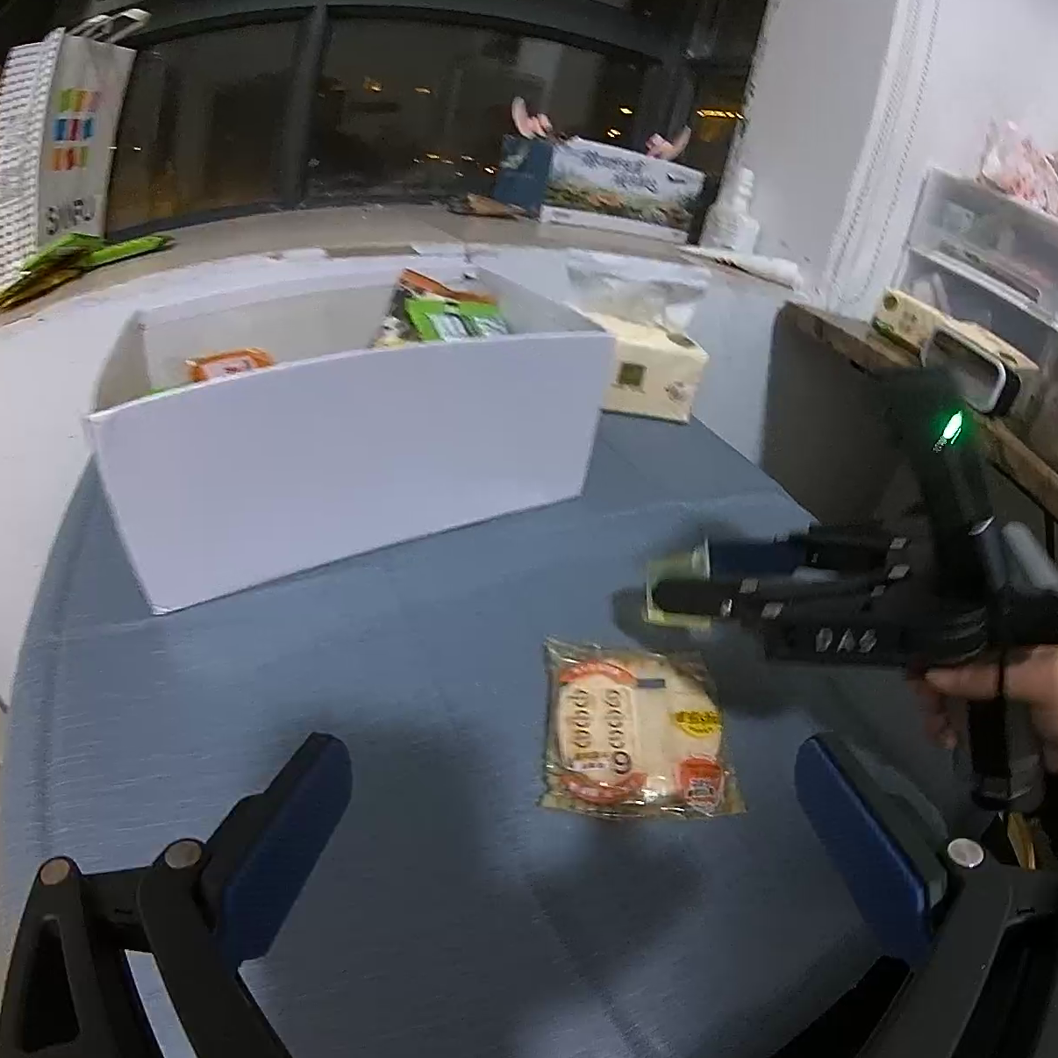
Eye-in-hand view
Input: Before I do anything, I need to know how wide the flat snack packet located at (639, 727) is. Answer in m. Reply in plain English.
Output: 0.078 meters
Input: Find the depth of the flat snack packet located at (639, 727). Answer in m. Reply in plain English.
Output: The flat snack packet located at (639, 727) sits about 0.222 meters away.
